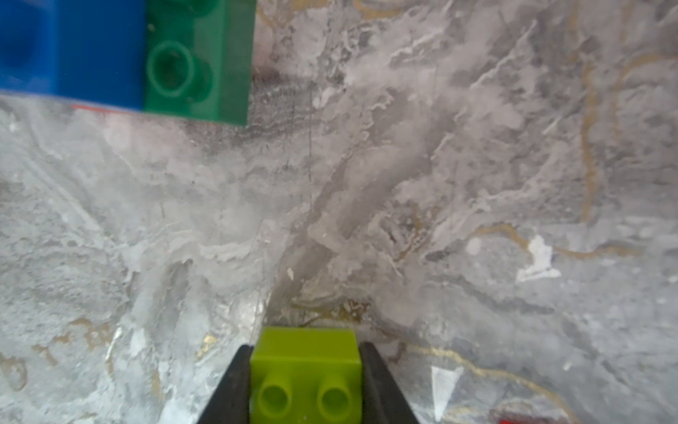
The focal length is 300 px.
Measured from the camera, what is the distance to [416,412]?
0.361 ft

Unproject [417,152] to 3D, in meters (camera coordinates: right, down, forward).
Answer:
(0.024, -0.018, 0.095)

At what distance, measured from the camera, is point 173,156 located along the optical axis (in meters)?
0.097

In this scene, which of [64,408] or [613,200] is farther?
[64,408]

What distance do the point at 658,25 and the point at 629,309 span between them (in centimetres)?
7.5

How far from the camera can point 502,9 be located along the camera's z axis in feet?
0.286

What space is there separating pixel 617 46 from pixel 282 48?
95 mm

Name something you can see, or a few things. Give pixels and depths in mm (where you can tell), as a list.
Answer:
- lime green brick (305,390): 83 mm
- blue brick (21,6)
- dark green brick (198,29): 54 mm

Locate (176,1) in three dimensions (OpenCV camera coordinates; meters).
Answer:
(-0.030, -0.037, 0.051)

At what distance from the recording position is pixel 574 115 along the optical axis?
0.092 metres

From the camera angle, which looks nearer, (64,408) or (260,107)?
(260,107)

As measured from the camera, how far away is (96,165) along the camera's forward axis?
99mm

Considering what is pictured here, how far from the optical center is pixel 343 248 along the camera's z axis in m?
0.101

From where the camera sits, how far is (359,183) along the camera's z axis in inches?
3.82

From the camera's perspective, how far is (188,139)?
0.315 ft

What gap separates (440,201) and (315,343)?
0.182 feet
